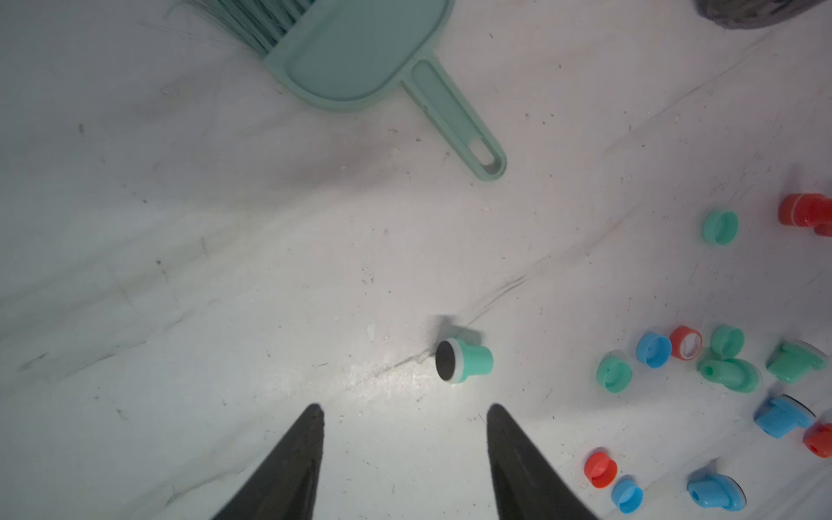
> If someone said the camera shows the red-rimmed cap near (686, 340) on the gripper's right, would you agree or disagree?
Agree
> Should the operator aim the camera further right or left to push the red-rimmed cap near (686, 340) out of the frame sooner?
Left
